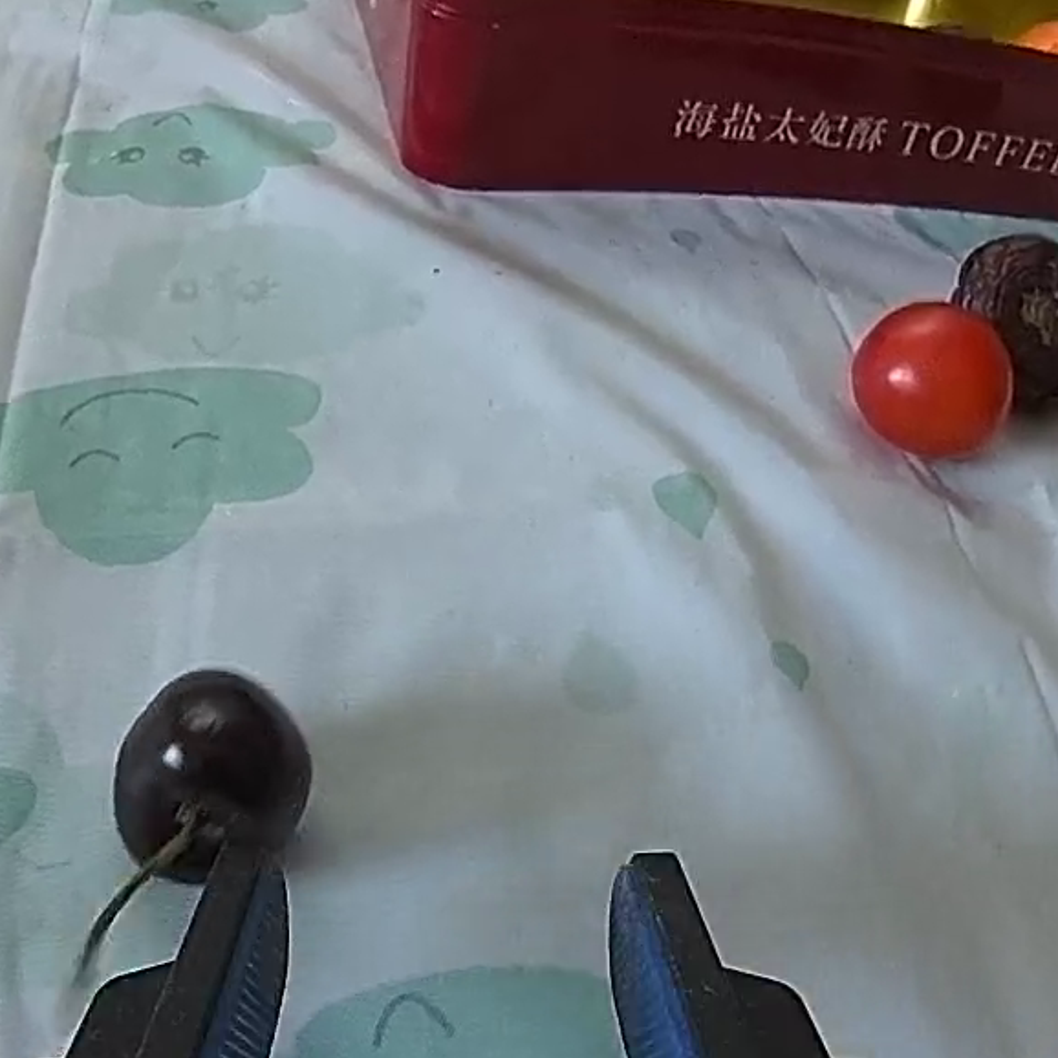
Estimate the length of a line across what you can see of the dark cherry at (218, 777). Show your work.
Real size ≈ 2.6 cm
Opposite edges: (114, 777), (312, 777)
Size in the image = 312 - 114 = 198 px
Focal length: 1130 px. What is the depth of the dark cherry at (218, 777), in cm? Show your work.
Depth = focal length · real size / size in the image = 1130 · 2.6 / 198 = 14.8 cm
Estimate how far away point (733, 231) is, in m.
0.245
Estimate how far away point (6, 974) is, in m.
0.132
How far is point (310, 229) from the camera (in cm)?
23.0
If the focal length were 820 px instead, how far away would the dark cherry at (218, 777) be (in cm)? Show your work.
Depth = focal length · real size / size in the image = 820 · 2.6 / 198 = 10.8 cm
